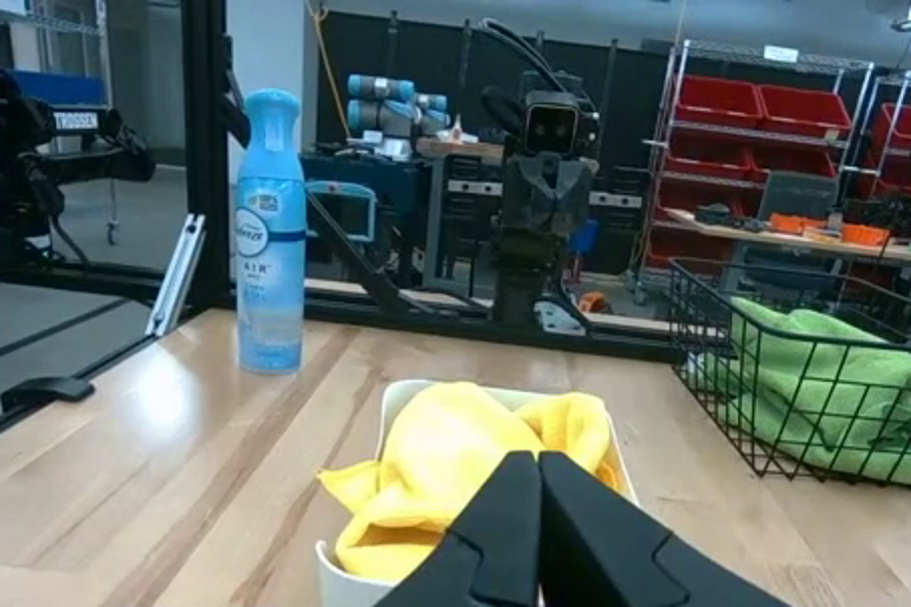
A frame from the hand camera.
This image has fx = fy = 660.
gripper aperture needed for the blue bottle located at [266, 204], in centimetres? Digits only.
6
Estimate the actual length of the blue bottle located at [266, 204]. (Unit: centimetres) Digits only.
24
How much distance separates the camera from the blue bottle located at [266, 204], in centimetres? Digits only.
54
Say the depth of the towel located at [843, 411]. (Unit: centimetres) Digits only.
52
